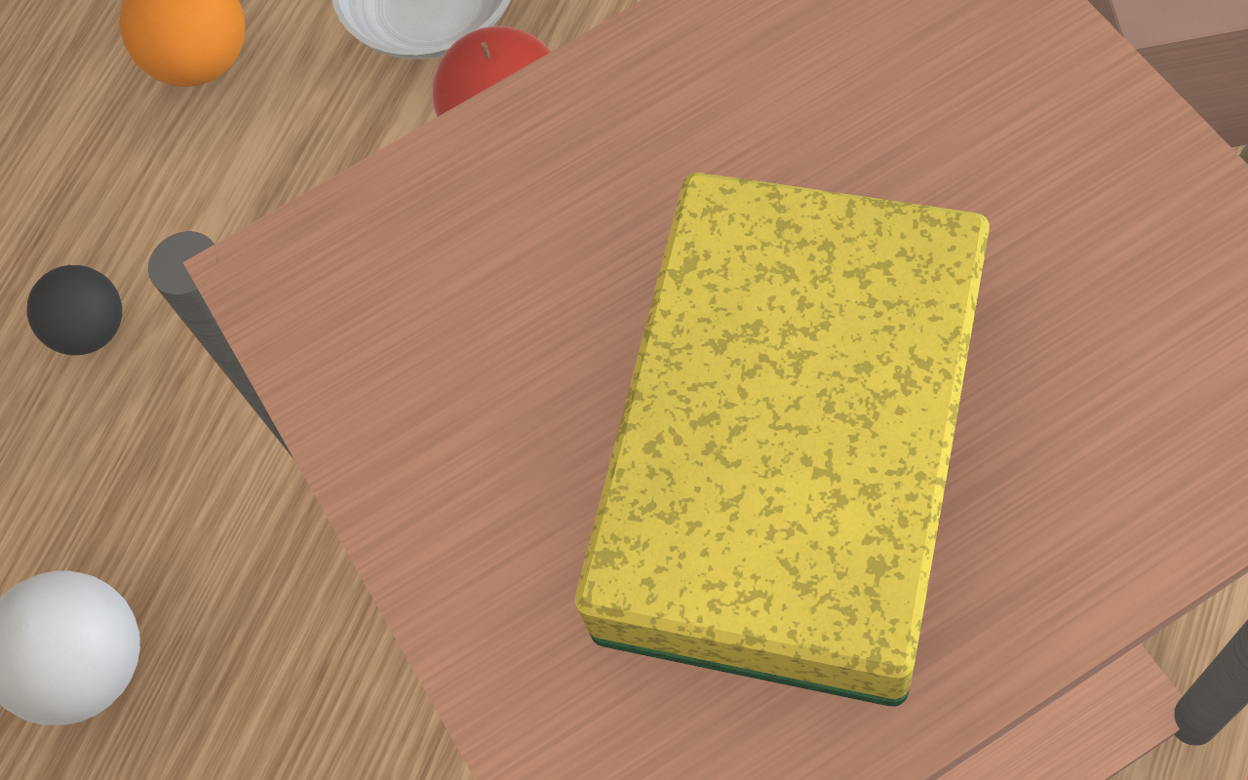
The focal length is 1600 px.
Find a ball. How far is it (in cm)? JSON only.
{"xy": [64, 647], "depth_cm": 64.6}
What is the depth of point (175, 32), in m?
0.784
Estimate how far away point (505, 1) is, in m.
0.802
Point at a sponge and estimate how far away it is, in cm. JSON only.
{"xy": [787, 438], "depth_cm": 34.5}
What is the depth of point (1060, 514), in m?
0.360
